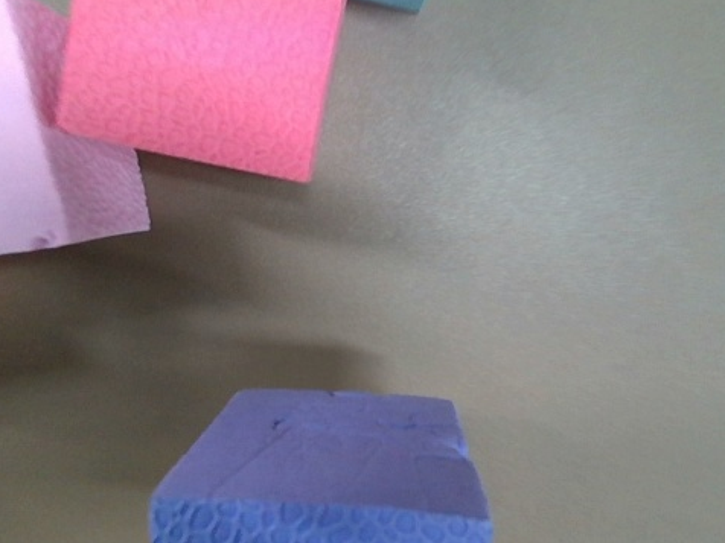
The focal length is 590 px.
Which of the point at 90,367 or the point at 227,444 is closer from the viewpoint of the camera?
the point at 227,444

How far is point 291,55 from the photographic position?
0.137 metres

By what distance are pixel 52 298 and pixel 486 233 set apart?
0.488 ft

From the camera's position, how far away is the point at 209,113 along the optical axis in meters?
0.139

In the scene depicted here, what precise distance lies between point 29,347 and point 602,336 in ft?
0.658

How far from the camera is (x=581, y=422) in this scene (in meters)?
0.213

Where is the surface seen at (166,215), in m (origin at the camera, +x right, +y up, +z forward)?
(-0.065, 0.018, 0.198)

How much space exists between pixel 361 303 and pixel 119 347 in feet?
0.279

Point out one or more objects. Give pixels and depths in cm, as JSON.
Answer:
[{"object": "purple block", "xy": [322, 522], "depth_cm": 10.2}]

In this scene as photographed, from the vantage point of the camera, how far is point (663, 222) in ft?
0.667

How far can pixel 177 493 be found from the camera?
0.340ft

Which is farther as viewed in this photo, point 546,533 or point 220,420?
point 546,533

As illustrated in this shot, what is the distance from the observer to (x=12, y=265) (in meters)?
0.198

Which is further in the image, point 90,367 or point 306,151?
point 90,367

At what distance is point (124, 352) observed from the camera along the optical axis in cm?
20.4

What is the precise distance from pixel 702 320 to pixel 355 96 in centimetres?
14.6

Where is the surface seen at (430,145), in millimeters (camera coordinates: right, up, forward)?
(22, 41, 197)

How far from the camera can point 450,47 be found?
7.56 inches
